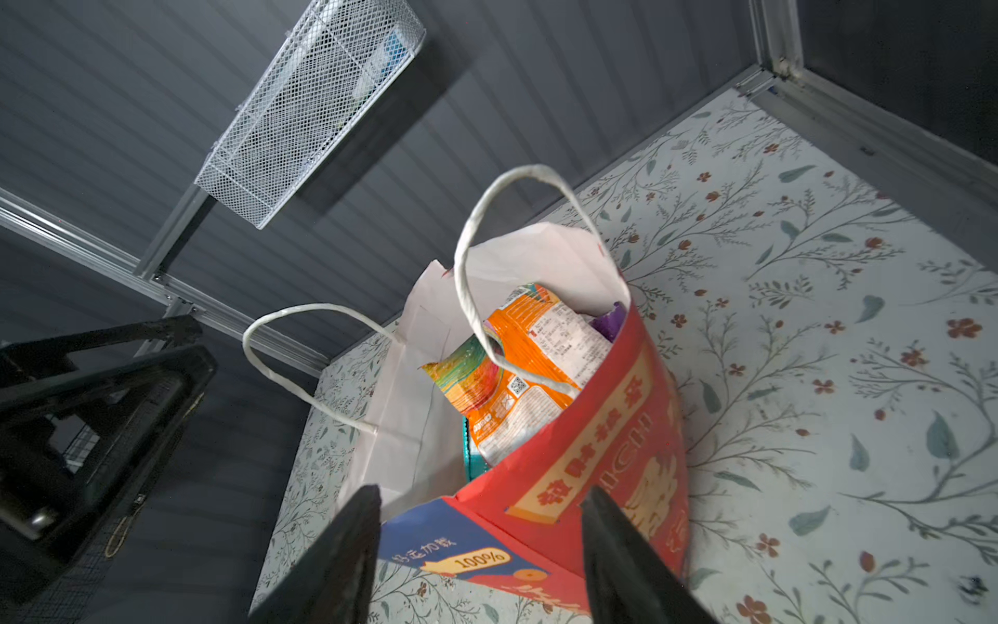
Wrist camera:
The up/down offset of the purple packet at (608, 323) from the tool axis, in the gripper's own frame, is 35 millimeters down.
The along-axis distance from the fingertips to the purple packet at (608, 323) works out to 158 millimeters.
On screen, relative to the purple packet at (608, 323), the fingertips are lower.
